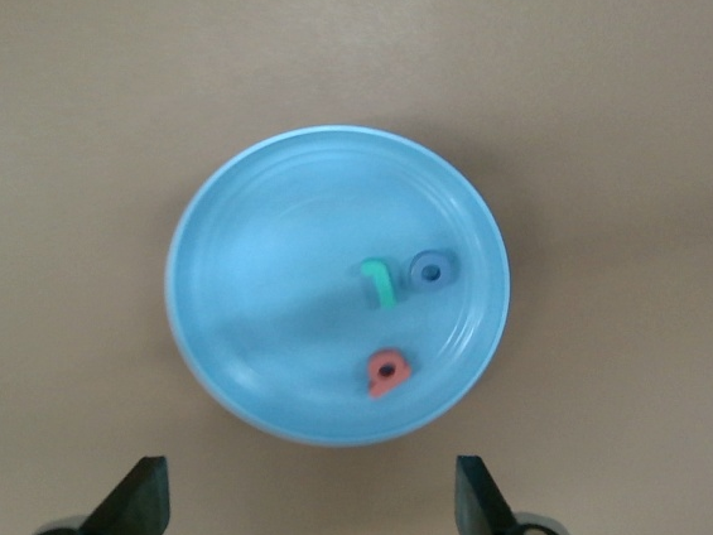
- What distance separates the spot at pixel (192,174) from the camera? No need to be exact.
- about 0.28 meters
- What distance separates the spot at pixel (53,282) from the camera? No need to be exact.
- about 0.30 meters
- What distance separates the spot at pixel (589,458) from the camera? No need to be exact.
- about 0.35 meters
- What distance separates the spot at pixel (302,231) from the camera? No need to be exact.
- about 0.29 meters
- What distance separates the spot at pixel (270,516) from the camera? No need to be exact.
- about 0.36 meters
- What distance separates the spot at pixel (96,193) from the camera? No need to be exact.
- about 0.28 meters
